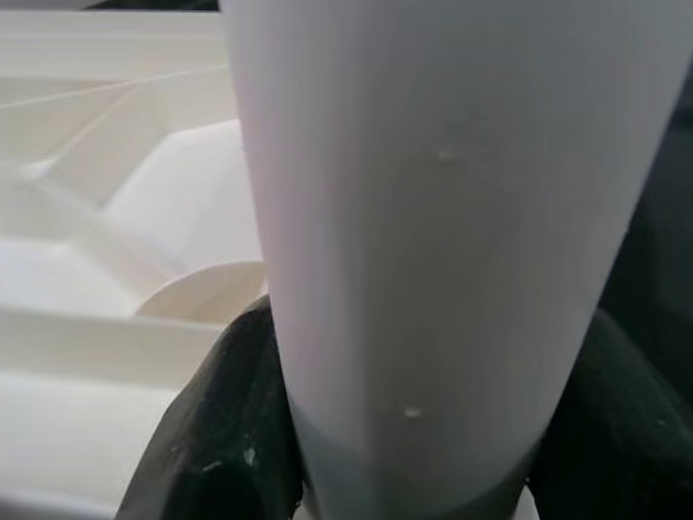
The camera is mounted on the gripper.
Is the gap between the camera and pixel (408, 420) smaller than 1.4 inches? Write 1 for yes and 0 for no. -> 0
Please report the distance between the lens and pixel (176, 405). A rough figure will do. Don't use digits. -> three inches
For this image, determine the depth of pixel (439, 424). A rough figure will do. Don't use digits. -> two inches
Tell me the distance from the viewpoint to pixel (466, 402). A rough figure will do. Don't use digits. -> two inches
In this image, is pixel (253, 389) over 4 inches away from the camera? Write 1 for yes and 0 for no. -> 0
